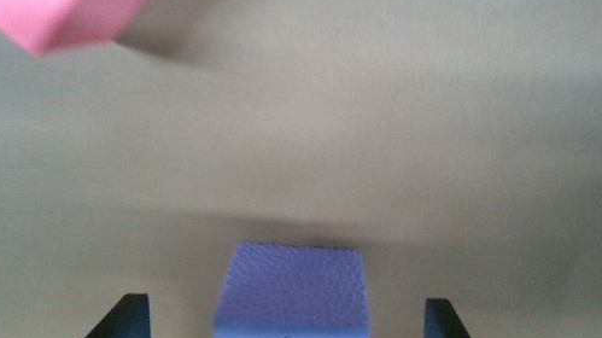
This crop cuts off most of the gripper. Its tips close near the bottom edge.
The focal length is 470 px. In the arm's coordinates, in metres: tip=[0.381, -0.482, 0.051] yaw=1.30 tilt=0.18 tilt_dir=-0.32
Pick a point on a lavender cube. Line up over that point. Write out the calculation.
Lavender cube: at (290, 333)
Going straight down, the gripper lands at: (290, 296)
Offset right in the image ≈ 0.001 m
Offset up in the image ≈ -0.007 m
Image right, in the arm's axes = (cos(yaw), sin(yaw)) = (cos(1.30), sin(1.30)) = (0.267, 0.964)
Image up, in the arm's axes = (-sin(yaw), cos(yaw)) = (-0.964, 0.267)
Move = offset right * image right + offset up * image up = 0.001 * (0.267, 0.964) + (-0.007) * (-0.964, 0.267) = (0.007, -0.001) m
Goal = tip + move = (0.381, -0.482) + (0.007, -0.001) = (0.388, -0.483) m
Distance to move = sqrt(0.007^2 + (-0.001)^2) = 0.007 m
Lined up before the move (within 0.02 m)? 0.007 < 0.02, so yes
